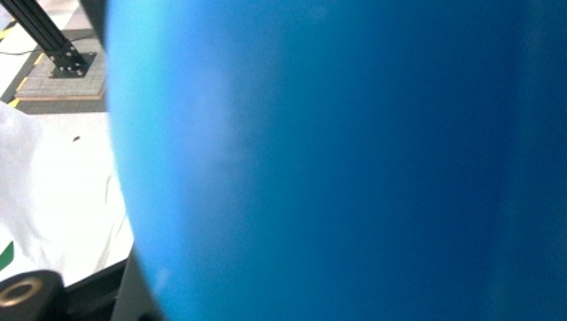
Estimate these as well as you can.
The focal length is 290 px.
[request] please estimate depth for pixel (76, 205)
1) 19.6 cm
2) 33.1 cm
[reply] 2
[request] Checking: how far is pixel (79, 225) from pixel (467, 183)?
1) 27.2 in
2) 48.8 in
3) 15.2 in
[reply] 3
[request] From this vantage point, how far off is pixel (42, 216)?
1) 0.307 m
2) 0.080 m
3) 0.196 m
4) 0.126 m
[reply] 1
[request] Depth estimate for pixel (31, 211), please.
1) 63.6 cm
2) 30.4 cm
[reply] 2
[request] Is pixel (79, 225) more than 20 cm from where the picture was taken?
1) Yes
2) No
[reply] 1
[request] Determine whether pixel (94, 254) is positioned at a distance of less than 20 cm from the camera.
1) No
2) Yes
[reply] 1
